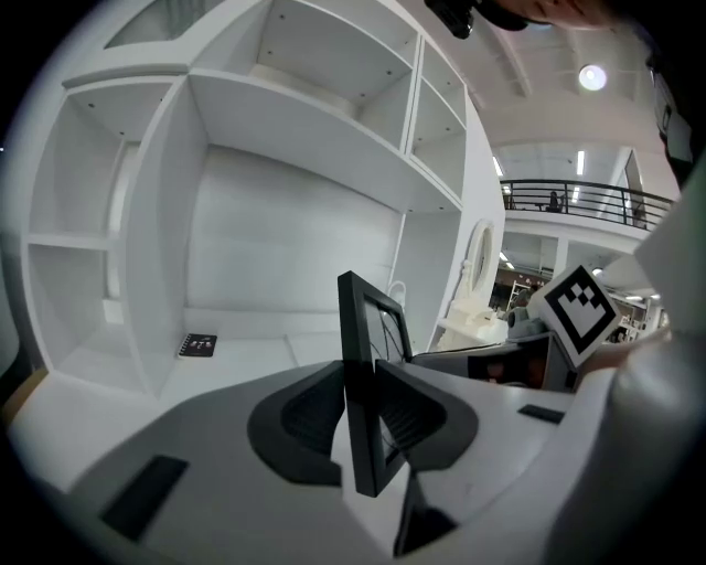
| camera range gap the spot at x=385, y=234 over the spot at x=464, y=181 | 20.7 centimeters. |
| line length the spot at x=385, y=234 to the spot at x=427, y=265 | 20.5 centimeters. |
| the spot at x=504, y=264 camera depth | 522.0 centimeters. |
